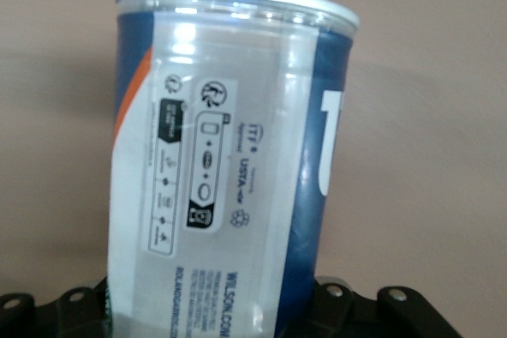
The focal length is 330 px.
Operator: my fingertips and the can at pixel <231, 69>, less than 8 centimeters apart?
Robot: No.
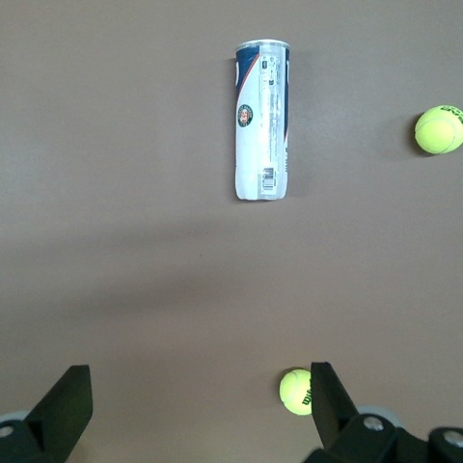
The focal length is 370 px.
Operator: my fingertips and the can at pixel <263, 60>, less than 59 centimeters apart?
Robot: Yes.
